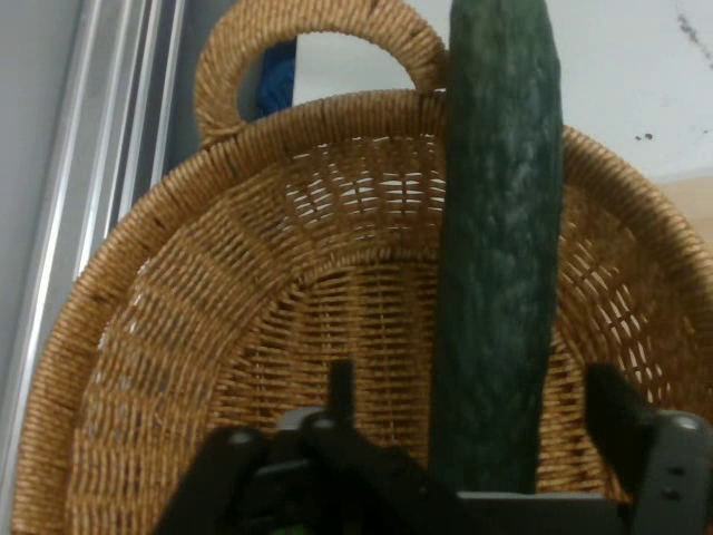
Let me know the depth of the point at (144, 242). Close to 297 millimetres.
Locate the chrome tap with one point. There isn't a chrome tap in this view.
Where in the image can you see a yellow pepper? I can't see the yellow pepper here.
